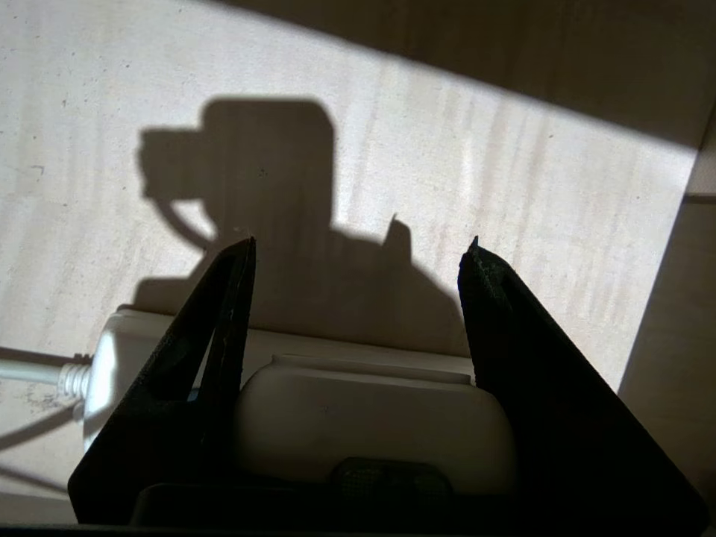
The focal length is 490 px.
What depth does the camera see the white cap at column 362, row 425 at? No need to be exact.
Answer: I'd estimate 7 centimeters.
Nearer to camera: pixel column 370, row 415, or pixel column 526, row 130?
Answer: Pixel column 370, row 415, by the look of it.
Depth check: is pixel column 594, row 230 in front of pixel column 364, row 65 from the camera's point of view?
Answer: no
Camera-to-pixel column 472, row 94 range? No need to be exact.
Answer: It's about 19 centimeters away.
Looking at this photo, what's the depth of pixel column 382, row 421? No need to be exact.
Answer: It's 8 centimeters away.
Give me the depth of pixel column 579, row 298. No need to be exact.
Answer: Approximately 21 centimeters.
